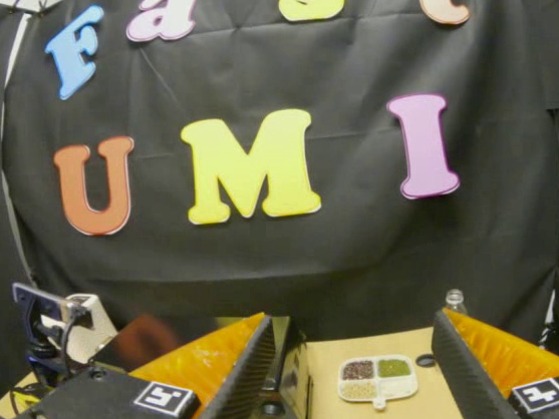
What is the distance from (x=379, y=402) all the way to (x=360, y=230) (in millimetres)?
471

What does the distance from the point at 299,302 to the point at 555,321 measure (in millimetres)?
831

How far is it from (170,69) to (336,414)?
1.031m

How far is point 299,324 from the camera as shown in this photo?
824 mm

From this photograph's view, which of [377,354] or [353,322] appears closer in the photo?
[377,354]

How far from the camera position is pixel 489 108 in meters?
0.720

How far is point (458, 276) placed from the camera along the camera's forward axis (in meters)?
0.779

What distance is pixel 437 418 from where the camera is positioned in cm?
40.0

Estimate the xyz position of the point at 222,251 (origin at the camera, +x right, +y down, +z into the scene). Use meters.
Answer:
(-0.155, 0.125, 0.839)

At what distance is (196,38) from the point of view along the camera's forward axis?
797 mm

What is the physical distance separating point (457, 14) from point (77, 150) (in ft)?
4.100

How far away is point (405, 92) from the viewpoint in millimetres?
753

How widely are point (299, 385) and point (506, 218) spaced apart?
730 mm

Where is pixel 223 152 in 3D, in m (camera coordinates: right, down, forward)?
(-0.152, -0.165, 0.829)

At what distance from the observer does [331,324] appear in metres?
0.817

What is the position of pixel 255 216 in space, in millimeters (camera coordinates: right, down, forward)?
(-63, 20, 830)

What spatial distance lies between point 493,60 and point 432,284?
776 mm

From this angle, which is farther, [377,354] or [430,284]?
[430,284]

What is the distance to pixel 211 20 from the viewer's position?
79.0 centimetres

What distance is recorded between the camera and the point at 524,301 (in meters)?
0.742
